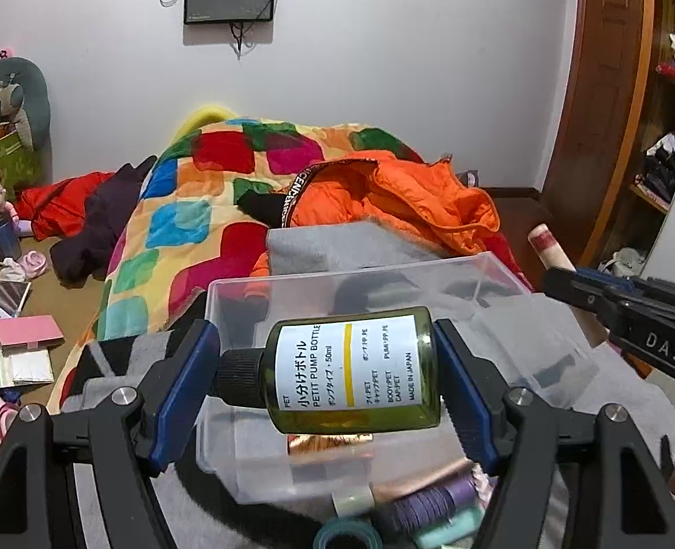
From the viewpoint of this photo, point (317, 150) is 33 inches away.
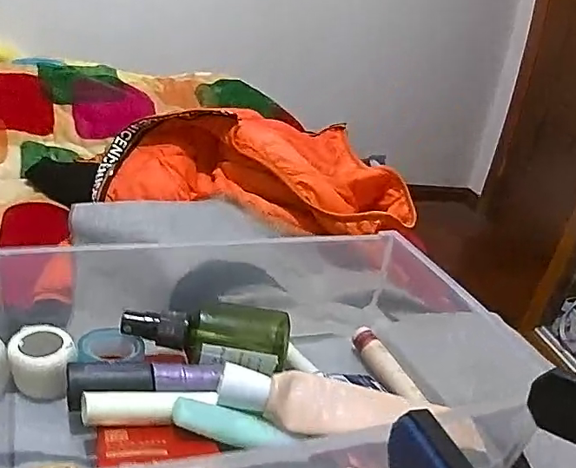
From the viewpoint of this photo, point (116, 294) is 11 inches away.
